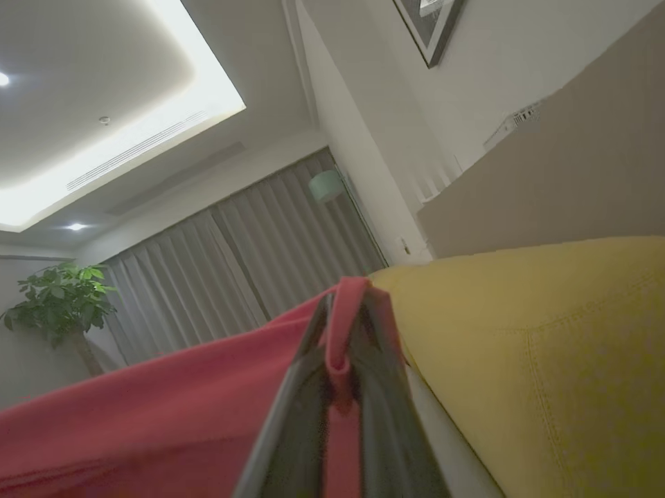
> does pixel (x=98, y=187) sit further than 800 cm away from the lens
no
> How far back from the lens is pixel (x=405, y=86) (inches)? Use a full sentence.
The distance between the lens and pixel (x=405, y=86) is 67.9 in.
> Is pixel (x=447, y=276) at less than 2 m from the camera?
yes
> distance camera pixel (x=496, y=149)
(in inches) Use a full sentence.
Pixel (x=496, y=149) appears at a camera distance of 29.4 in.
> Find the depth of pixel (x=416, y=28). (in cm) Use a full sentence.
Relative to the camera, pixel (x=416, y=28) sits at a depth of 135.4 cm.
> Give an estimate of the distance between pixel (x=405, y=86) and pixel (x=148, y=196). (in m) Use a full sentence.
The direct distance between pixel (x=405, y=86) and pixel (x=148, y=196) works out to 2.957 m.
